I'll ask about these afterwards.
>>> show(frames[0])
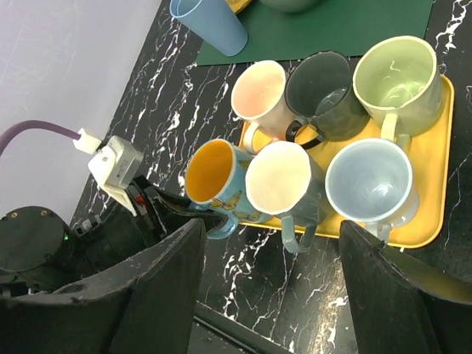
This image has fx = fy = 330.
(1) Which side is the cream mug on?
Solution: right
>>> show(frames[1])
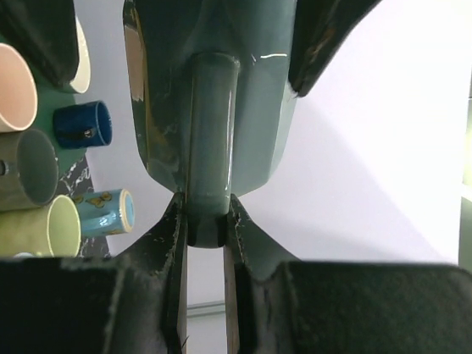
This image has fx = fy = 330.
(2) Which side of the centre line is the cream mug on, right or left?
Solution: left
